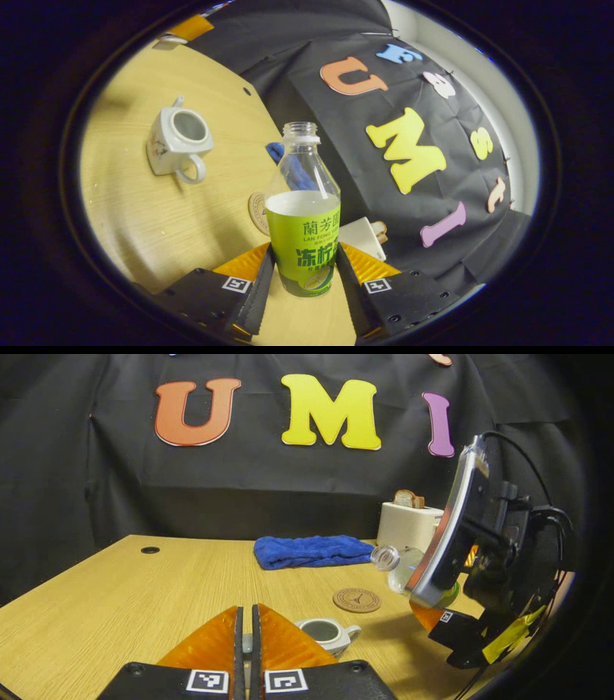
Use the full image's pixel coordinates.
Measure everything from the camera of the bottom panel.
Prompt: Work out how far the white toaster @ <411, 525> is from the camera's viewpoint. No need to be exact.
Response: About 58 centimetres.

Prompt: Is the gap between the camera and the spot at pixel <147, 434> smaller than 100 centimetres? Yes or no?
Response: Yes.

Prompt: Work out whether the spot at pixel <88, 659> or the blue towel @ <311, 551> is the more distant one.
Response: The blue towel @ <311, 551>.

Prompt: Determine whether the teapot @ <327, 633> is located at a distance greater than 10 centimetres from the camera. Yes or no?
Response: Yes.

Prompt: Along the viewing direction, how far away is the wooden table @ <107, 603>? No need to be exact.
Response: About 25 centimetres.

Prompt: Looking at this photo, what's the depth of the round coaster @ <356, 599>? No need to be exact.
Response: About 39 centimetres.

Prompt: Which object lies further away from the lens, the spot at pixel <190, 494> or the spot at pixel <109, 627>?
Response: The spot at pixel <190, 494>.

